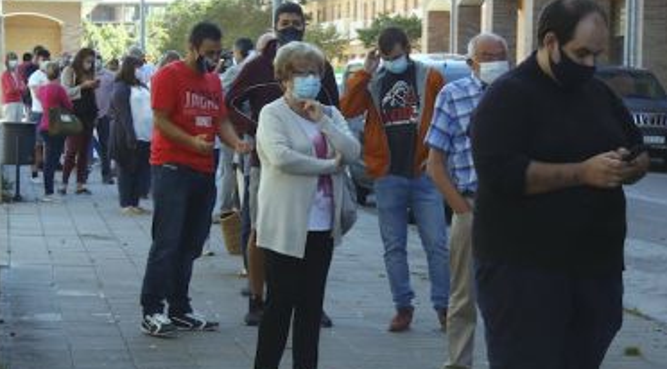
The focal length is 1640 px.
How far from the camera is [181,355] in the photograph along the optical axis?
30.3 ft

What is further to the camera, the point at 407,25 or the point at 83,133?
the point at 407,25

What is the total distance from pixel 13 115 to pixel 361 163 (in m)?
17.0

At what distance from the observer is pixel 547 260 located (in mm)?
5344

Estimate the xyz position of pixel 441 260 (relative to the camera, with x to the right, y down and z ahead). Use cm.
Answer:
(64, 45, 974)

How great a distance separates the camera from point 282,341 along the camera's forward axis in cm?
814

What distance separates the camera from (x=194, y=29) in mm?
9936

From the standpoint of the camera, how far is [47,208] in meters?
19.7

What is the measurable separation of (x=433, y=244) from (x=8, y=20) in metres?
61.1

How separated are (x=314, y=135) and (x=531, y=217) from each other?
306cm

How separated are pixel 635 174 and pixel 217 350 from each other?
15.3 feet

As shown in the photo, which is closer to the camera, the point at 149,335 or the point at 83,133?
the point at 149,335

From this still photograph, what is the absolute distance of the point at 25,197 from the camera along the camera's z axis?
2120 centimetres

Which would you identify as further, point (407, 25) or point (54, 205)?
point (407, 25)

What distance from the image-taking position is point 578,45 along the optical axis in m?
5.32

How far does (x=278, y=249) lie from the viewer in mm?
8067

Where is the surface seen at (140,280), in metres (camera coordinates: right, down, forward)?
(-1.48, 0.74, 12.57)

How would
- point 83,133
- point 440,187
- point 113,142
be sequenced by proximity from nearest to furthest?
point 440,187
point 113,142
point 83,133

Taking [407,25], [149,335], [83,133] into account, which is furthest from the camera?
[407,25]

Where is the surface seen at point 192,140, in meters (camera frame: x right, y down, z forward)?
(-0.82, -0.25, 9.57)

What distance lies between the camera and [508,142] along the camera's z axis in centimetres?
533

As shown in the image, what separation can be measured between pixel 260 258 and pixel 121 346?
1034mm

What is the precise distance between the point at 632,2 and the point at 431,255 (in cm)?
2785
